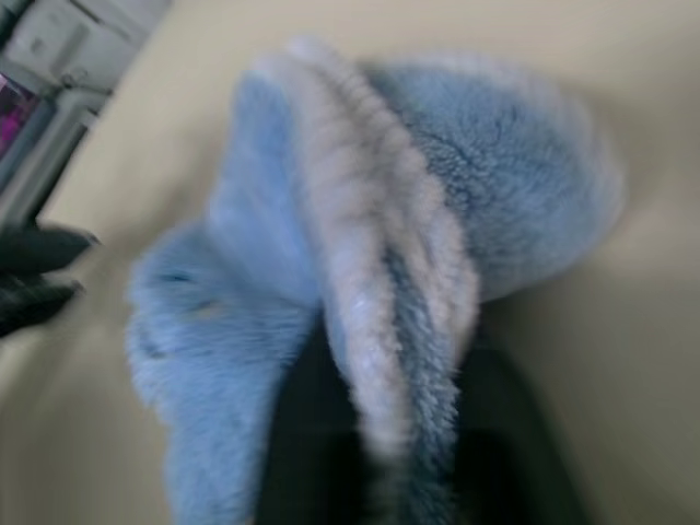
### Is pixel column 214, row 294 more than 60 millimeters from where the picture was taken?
Yep

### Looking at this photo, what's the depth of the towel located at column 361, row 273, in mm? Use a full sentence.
By my estimate, the towel located at column 361, row 273 is 61 millimeters from the camera.

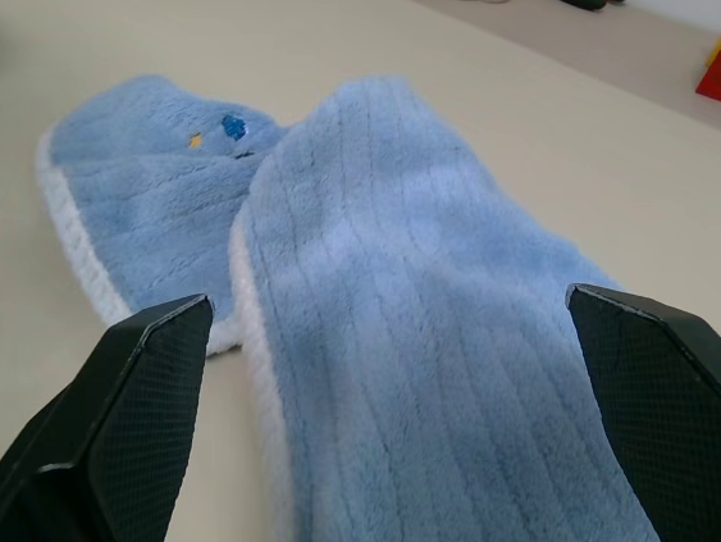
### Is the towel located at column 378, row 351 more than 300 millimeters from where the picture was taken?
Nope

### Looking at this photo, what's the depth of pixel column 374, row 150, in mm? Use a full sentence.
By my estimate, pixel column 374, row 150 is 189 millimeters from the camera.

